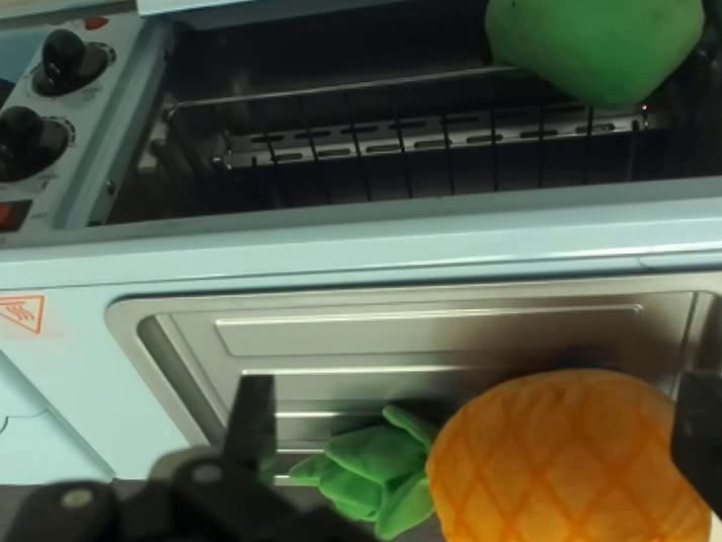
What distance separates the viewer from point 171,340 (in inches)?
11.53

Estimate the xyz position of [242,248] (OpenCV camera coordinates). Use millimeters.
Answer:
(-39, -7, 243)

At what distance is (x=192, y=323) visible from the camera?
0.924 feet

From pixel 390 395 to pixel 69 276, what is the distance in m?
0.138

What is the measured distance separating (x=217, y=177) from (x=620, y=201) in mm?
244

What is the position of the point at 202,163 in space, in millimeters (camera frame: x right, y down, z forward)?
(-85, -57, 393)

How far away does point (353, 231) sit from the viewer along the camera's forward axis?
0.236 meters

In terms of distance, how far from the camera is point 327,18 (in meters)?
0.395

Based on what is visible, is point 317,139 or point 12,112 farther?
point 317,139

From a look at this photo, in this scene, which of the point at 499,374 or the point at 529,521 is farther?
the point at 499,374

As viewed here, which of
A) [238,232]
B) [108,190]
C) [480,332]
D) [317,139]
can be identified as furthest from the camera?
[317,139]

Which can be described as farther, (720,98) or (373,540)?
(720,98)

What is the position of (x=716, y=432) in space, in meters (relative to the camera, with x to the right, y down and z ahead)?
(0.067, 0.031, 0.143)

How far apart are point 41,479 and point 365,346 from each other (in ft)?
0.739

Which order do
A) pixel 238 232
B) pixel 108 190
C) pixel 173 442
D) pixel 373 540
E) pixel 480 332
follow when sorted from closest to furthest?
pixel 373 540
pixel 238 232
pixel 480 332
pixel 108 190
pixel 173 442

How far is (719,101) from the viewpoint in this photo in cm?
29.3

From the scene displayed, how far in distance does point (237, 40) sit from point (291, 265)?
20.3 centimetres

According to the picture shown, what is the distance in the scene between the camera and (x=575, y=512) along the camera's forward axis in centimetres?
24.0

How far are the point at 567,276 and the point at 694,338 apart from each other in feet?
0.204

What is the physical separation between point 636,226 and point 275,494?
0.156m

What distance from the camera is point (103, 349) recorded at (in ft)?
0.959

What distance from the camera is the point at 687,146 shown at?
33.5 cm

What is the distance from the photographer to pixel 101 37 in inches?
13.86
